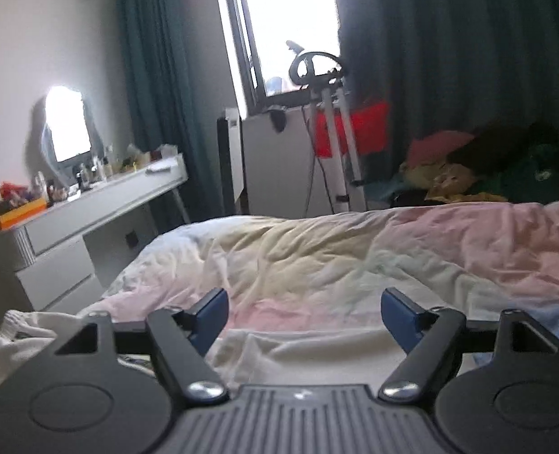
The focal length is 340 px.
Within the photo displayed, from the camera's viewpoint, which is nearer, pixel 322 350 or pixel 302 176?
pixel 322 350

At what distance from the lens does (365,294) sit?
45.0 centimetres

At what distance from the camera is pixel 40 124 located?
1.38m

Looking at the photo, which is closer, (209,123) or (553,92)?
(553,92)

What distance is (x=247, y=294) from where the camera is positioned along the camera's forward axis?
532mm

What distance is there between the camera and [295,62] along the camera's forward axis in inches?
39.92

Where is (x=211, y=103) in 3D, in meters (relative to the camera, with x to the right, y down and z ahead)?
(-0.416, -0.735, 1.889)

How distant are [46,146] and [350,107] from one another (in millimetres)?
1494

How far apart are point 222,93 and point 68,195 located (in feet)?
3.41

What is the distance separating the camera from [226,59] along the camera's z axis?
1.76m

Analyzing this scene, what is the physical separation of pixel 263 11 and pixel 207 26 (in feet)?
1.14

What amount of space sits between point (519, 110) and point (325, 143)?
3.084 feet

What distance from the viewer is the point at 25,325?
1.509ft

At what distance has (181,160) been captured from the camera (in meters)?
1.86

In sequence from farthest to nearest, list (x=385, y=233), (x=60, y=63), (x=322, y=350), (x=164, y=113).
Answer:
(x=164, y=113)
(x=60, y=63)
(x=385, y=233)
(x=322, y=350)

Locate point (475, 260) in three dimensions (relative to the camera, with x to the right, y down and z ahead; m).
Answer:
(0.284, 0.051, 0.430)

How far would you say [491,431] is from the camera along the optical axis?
40 mm

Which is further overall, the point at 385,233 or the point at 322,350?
the point at 385,233

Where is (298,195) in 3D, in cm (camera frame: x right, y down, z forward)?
(10.6, -17.6, 186.5)

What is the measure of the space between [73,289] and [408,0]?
190.8cm

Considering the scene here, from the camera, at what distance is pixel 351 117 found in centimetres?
124.5

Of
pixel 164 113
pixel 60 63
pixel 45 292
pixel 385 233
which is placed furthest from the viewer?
pixel 164 113

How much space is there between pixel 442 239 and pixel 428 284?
0.12m
